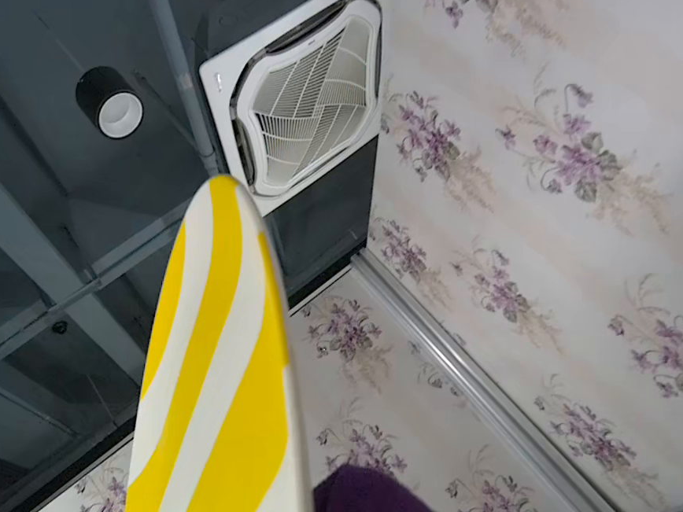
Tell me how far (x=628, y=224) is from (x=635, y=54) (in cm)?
14.5

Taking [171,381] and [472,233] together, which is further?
[472,233]

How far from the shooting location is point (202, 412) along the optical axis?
162 millimetres

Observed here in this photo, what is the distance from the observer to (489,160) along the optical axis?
0.60 metres

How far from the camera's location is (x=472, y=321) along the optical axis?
0.80 meters

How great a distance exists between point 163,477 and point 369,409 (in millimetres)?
690

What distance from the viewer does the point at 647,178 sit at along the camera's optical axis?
471 mm

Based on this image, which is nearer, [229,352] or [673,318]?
[229,352]

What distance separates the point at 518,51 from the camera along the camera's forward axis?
0.51 metres

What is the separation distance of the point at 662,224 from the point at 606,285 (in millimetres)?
99

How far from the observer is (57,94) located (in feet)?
7.94

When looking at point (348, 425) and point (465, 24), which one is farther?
point (348, 425)

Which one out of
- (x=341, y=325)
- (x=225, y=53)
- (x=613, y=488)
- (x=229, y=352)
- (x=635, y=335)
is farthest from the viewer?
(x=225, y=53)

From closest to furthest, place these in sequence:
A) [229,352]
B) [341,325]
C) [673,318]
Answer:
[229,352] < [673,318] < [341,325]

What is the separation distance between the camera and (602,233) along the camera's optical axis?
1.762ft

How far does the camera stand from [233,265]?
158 millimetres

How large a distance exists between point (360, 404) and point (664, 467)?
1.341 ft

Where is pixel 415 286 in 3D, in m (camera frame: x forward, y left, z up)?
(0.884, -0.118, -0.051)

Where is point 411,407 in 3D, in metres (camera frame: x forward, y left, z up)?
(0.853, -0.110, -0.231)

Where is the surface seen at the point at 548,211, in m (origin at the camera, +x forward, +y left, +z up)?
(0.575, -0.212, 0.039)

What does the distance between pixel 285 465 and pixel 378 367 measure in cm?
79.5

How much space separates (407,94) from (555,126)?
0.637 feet

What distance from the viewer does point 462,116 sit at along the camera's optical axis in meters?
0.60
